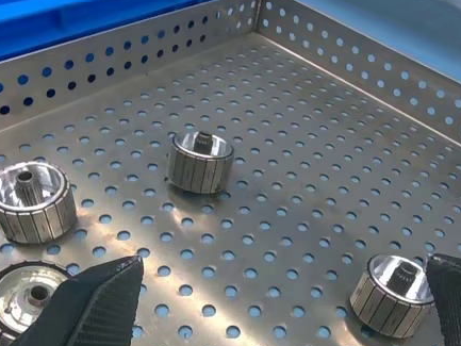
[request] How wide is the roller, for grasping purposes?
(A) 0.2 inches
(B) 0.7 inches
(C) 1.3 inches
(D) 0.4 inches
[reply] (C) 1.3 inches
